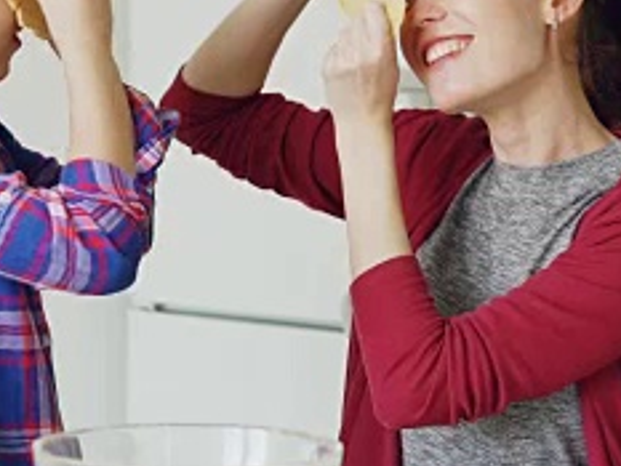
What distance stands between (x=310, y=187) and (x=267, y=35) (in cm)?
18

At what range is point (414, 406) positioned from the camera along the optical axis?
1.94 metres

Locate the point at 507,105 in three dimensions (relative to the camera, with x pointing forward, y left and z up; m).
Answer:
(2.20, -0.19, 0.12)

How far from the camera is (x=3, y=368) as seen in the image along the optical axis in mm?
1944

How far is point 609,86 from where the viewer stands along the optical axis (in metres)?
2.31

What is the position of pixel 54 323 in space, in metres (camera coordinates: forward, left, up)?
(3.68, 0.40, -0.14)

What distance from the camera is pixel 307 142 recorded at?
2434 mm

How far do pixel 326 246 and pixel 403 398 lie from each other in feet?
4.43

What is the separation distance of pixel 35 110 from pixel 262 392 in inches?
23.5

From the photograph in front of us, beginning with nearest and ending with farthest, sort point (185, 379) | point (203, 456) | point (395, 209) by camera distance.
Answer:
point (203, 456), point (395, 209), point (185, 379)

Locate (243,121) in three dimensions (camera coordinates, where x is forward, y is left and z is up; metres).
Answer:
(2.44, 0.07, 0.12)

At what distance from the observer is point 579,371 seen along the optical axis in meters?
1.99

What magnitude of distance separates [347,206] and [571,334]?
22 cm

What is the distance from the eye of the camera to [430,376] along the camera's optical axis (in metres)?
1.93

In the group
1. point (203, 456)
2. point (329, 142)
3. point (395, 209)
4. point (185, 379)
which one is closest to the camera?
point (203, 456)

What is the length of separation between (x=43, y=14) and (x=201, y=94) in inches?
17.8

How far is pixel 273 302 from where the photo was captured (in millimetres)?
3372

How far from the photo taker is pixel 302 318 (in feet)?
10.9

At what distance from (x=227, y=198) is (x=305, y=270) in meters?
0.18

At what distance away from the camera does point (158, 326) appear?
354 centimetres

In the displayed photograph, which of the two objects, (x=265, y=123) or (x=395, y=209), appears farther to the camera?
(x=265, y=123)

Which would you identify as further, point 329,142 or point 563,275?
point 329,142
